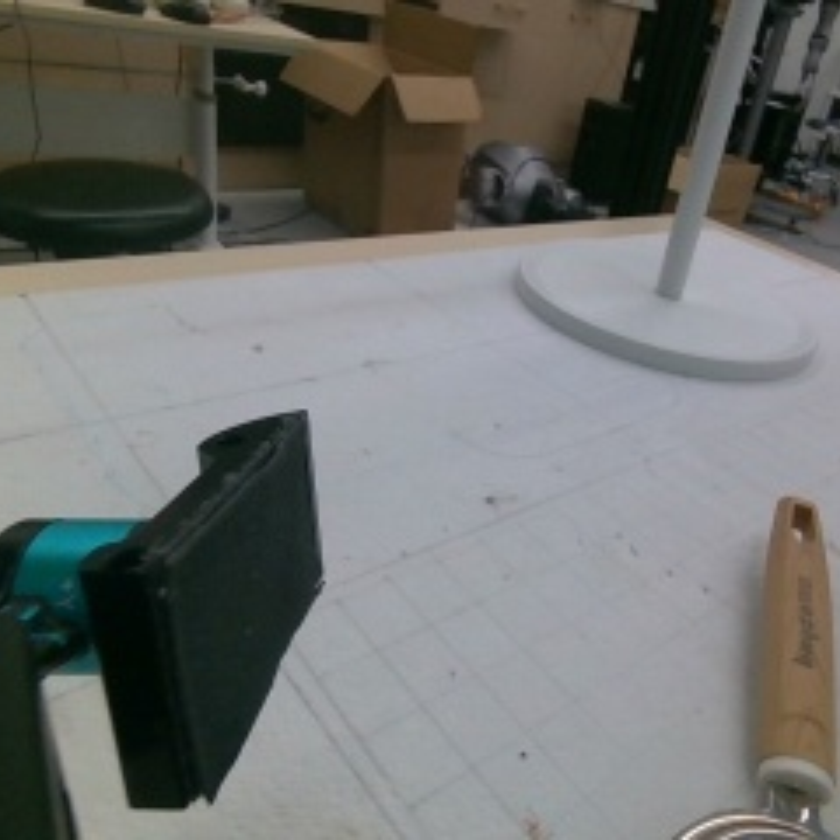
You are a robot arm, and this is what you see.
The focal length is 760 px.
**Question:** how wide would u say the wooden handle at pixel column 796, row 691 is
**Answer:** ~2.0 cm

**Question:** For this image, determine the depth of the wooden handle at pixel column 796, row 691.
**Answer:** ~22.0 cm

